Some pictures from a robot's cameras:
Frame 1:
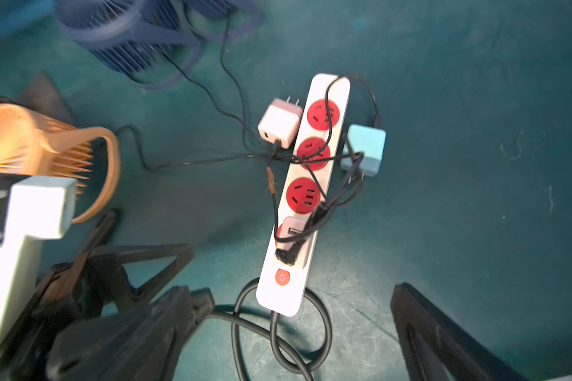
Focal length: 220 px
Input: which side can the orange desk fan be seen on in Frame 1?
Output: left
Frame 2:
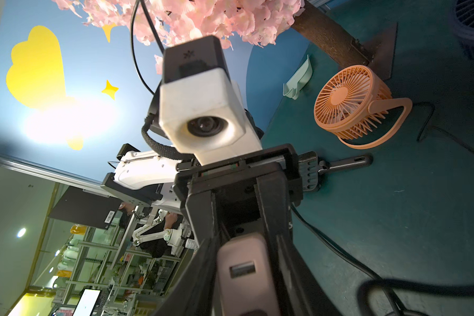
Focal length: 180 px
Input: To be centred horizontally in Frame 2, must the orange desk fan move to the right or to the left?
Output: left
